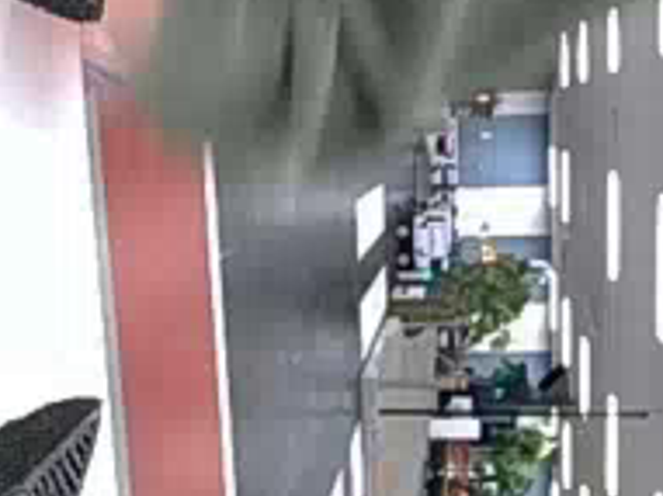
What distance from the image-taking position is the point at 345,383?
6193 millimetres

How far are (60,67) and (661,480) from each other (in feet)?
23.04

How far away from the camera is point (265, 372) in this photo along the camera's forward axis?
13.374ft

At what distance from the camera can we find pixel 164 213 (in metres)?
2.80

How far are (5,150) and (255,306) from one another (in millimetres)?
3435

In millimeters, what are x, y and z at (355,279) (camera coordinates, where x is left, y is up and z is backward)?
(-232, -273, -6782)

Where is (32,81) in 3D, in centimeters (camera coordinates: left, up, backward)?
(19.8, 11.2, -51.6)

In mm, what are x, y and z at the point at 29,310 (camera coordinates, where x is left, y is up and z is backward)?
(196, -40, -513)

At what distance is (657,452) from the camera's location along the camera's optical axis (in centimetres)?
664.6

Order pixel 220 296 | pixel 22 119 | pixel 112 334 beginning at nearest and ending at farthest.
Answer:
pixel 22 119, pixel 112 334, pixel 220 296

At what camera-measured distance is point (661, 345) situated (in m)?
6.40

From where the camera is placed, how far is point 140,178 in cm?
260.4

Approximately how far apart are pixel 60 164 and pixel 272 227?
3.68 metres

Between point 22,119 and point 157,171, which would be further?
point 157,171

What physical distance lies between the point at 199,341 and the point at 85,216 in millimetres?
2618

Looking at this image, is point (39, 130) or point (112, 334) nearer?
point (39, 130)

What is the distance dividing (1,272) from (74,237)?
86 mm

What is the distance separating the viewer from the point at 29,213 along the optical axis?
0.51 meters

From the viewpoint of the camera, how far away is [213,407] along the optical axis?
3294 mm

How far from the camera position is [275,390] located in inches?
168.10

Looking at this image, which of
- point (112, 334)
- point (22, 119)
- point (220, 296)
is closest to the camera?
point (22, 119)

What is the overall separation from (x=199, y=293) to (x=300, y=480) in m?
2.05
